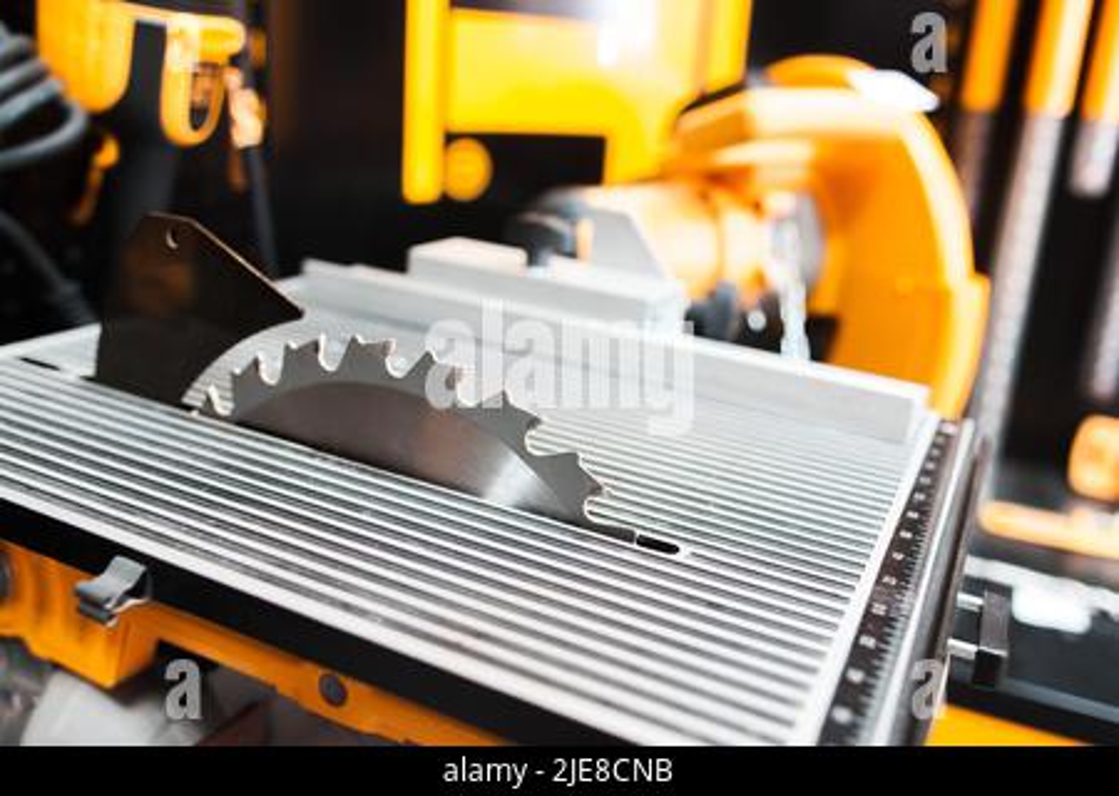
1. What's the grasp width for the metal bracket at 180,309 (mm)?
About 104 mm, judging by the image.
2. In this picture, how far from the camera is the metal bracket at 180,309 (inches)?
Depth: 33.8 in.
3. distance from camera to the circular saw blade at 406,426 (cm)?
I'd say 79.1 cm.
